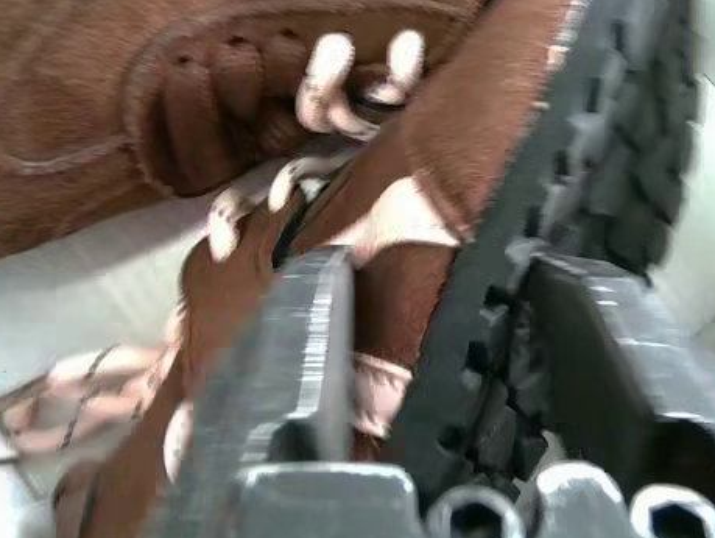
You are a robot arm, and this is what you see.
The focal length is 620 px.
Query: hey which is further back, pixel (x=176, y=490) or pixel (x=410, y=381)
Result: Pixel (x=410, y=381).
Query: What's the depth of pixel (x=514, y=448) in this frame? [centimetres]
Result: Approximately 10.1 cm.
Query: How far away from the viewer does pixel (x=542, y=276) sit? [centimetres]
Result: Approximately 9.4 cm.
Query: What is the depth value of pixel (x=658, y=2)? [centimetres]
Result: Approximately 11.3 cm.
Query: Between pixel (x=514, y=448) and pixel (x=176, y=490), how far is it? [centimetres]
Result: Approximately 5.9 cm.
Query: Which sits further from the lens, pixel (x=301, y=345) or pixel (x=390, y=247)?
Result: Pixel (x=390, y=247).
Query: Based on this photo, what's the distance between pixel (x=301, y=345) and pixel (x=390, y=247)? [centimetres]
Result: Approximately 4.0 cm.
